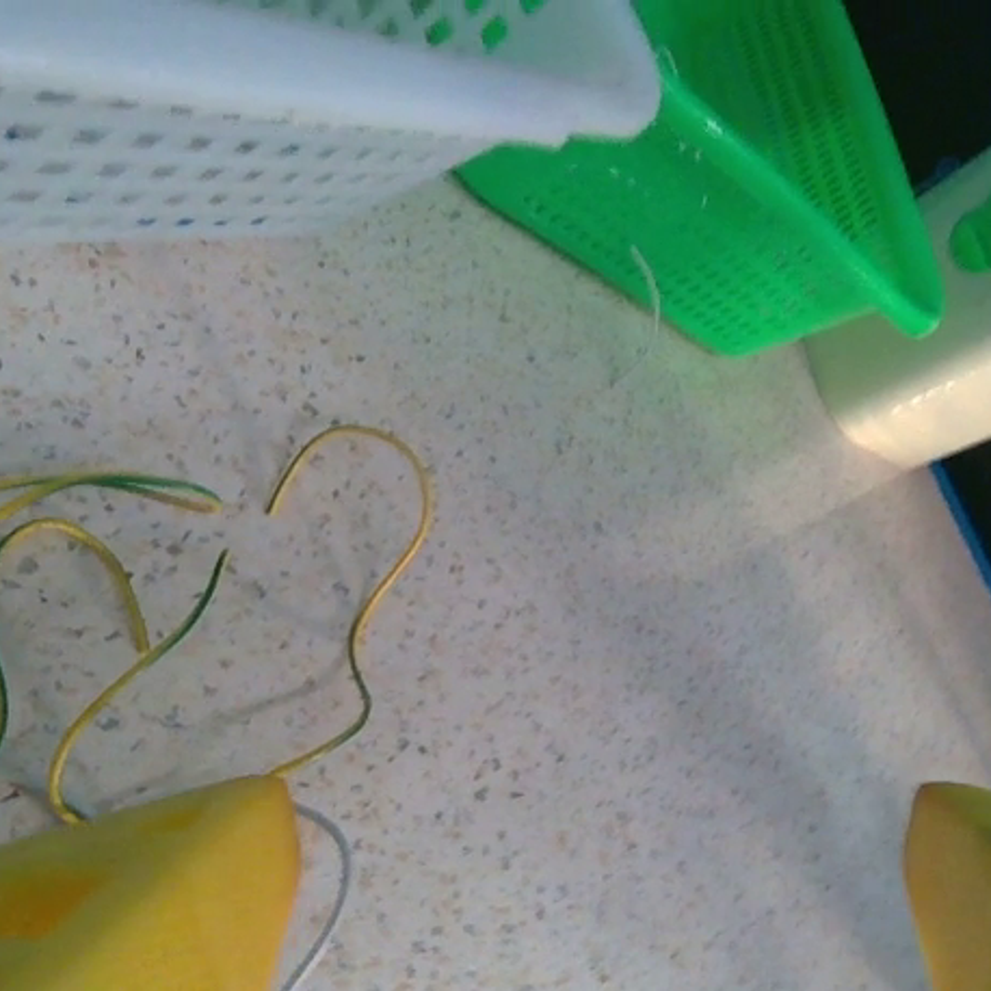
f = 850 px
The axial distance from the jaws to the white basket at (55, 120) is seven centimetres.
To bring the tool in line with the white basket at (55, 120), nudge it left.
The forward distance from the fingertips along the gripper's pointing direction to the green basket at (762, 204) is twenty-five centimetres.
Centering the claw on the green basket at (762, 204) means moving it six centimetres to the right and four centimetres up.
